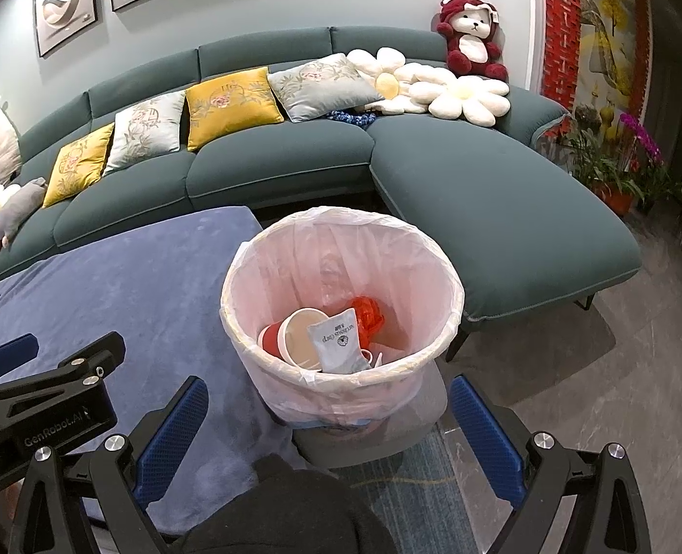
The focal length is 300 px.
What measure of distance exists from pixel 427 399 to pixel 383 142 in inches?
35.16

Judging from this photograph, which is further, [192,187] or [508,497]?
[192,187]

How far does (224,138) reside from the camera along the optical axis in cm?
109.6

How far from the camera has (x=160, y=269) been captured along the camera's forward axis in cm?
47.2

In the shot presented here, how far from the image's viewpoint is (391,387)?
26.9cm

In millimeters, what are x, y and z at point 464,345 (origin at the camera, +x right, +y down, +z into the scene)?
(382, 204, 852)

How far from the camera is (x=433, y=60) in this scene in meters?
1.372

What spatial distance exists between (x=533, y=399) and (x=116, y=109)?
2276 mm

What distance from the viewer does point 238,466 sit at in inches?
9.58

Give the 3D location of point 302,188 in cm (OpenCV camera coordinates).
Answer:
(-14.2, -33.0, 107.3)

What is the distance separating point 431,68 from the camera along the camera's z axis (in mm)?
1257

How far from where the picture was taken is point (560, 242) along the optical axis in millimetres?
582

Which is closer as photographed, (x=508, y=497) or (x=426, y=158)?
(x=508, y=497)

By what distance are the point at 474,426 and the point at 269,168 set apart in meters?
1.049

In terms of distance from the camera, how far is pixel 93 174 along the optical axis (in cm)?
102.1

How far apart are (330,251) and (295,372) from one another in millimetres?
227

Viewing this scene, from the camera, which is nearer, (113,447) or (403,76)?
(113,447)

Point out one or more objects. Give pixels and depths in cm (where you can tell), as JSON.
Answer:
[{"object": "red paper cup", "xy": [297, 338], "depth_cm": 30.8}, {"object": "white sachet", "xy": [338, 341], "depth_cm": 33.3}, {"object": "pink-white liner", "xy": [343, 309]}]
